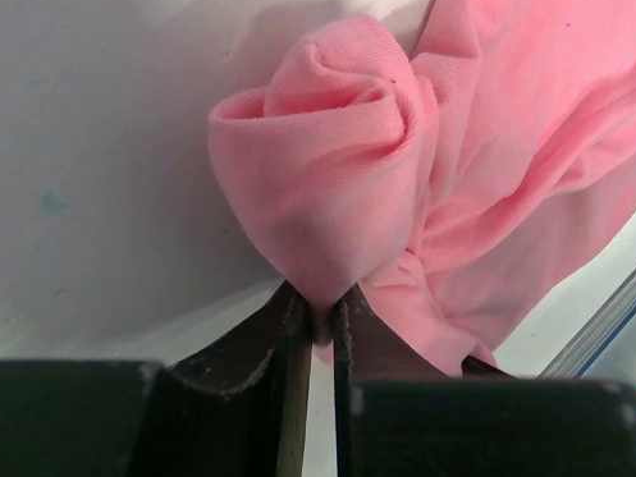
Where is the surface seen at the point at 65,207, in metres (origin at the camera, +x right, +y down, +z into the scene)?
(-0.052, -0.006, 0.105)

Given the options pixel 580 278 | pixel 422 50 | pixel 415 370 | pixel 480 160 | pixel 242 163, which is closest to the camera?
pixel 415 370

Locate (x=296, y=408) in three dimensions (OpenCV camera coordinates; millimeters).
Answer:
(-5, 41, 121)

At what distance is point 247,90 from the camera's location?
11.4cm

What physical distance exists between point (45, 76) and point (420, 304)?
0.482 ft

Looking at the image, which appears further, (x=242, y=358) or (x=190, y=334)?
(x=190, y=334)

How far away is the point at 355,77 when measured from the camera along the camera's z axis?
110 millimetres

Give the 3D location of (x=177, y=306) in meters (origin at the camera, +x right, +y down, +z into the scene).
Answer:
(-0.038, 0.018, 0.137)

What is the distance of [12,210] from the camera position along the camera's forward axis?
9.9cm

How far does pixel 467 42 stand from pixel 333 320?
86 millimetres

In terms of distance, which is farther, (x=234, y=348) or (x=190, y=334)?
(x=190, y=334)

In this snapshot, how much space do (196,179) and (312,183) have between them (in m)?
0.028

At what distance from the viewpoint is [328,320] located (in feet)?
0.454

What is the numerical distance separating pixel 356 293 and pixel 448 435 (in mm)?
91

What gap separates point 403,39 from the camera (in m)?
0.132

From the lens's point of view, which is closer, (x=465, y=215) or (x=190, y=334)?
(x=190, y=334)

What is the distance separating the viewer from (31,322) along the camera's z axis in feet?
0.377

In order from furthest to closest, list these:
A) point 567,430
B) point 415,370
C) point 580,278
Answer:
point 580,278 → point 415,370 → point 567,430

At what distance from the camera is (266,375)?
78 millimetres

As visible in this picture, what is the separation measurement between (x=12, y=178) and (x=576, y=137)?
7.57 inches

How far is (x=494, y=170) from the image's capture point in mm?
179

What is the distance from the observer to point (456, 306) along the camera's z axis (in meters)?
0.224

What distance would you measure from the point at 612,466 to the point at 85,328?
0.120m
